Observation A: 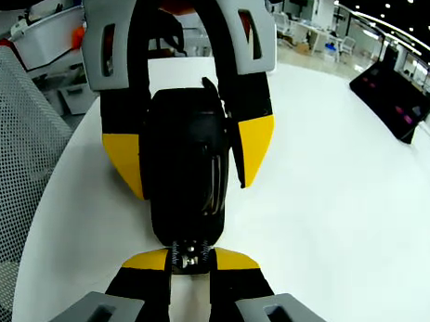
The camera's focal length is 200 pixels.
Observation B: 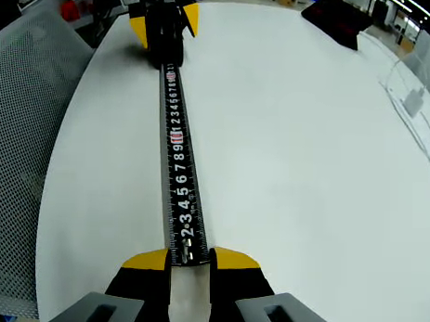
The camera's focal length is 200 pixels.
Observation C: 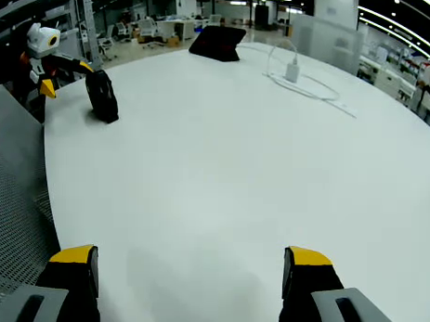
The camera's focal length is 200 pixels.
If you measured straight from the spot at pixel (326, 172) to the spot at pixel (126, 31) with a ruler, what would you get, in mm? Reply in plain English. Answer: The actual distance between the spot at pixel (326, 172) and the spot at pixel (126, 31) is close to 4853 mm.
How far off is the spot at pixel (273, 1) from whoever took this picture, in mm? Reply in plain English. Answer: Relative to the camera, the spot at pixel (273, 1) sits at a depth of 4258 mm.
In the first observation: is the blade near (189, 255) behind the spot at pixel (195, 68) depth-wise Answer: nope
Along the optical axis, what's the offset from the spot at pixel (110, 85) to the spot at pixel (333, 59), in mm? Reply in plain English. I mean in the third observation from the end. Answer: Measured from the camera, the spot at pixel (333, 59) sits behind the spot at pixel (110, 85) by 3054 mm.
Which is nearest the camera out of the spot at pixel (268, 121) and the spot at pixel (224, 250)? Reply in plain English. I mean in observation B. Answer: Between the spot at pixel (268, 121) and the spot at pixel (224, 250), the lens is nearest to the spot at pixel (224, 250).
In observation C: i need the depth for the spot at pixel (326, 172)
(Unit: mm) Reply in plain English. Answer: From the lens, the spot at pixel (326, 172) is about 240 mm away.
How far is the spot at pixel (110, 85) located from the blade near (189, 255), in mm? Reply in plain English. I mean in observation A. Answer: The direct distance between the spot at pixel (110, 85) and the blade near (189, 255) works out to 107 mm.
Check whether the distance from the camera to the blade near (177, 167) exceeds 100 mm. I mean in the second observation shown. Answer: yep
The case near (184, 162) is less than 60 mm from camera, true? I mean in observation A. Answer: nope
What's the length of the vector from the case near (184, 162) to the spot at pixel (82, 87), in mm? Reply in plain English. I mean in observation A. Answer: The spot at pixel (82, 87) lies at a distance from the case near (184, 162) of about 1496 mm.
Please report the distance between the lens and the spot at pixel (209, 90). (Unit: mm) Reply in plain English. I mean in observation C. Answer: In camera coordinates, the spot at pixel (209, 90) has a depth of 403 mm.
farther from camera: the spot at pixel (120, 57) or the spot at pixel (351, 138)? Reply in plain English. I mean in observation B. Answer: Comparing the spot at pixel (120, 57) with the spot at pixel (351, 138), the object at greater depth is the spot at pixel (120, 57).
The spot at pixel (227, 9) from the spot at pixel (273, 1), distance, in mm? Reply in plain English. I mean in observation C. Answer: Measured in 3D, the distance from the spot at pixel (227, 9) to the spot at pixel (273, 1) is 1465 mm.
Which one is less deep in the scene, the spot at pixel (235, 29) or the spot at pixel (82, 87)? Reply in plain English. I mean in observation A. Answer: Of the spot at pixel (235, 29) and the spot at pixel (82, 87), nearest the camera position is the spot at pixel (235, 29).
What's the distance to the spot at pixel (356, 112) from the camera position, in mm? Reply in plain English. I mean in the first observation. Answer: In camera coordinates, the spot at pixel (356, 112) has a depth of 318 mm.
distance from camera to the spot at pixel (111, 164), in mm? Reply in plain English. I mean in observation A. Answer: The z-distance from the camera to the spot at pixel (111, 164) is 177 mm.
